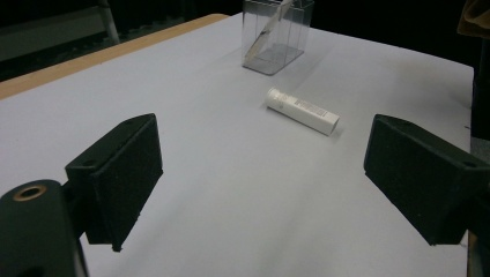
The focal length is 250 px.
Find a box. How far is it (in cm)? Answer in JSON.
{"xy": [277, 35], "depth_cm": 36.3}
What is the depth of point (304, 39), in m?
0.435
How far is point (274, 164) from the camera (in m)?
0.253
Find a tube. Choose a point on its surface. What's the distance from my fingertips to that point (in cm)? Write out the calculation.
Where the fingertips would meet: pixel (267, 143), depth ~ 11.2 cm
Tube: pixel (302, 109), depth ~ 29.3 cm
Ahead = object depth - fingertip depth = 29.3 - 11.2 = 18.1 cm
Right of the fingertips ~ 5.7 cm
Down from the fingertips ~ -3.7 cm
Straight-line distance = sqrt(ahead**2 + right**2 + down**2) = sqrt(18.1**2 + 5.7**2 + (-3.7)**2) = 19.3 cm
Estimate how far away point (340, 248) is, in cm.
19.0
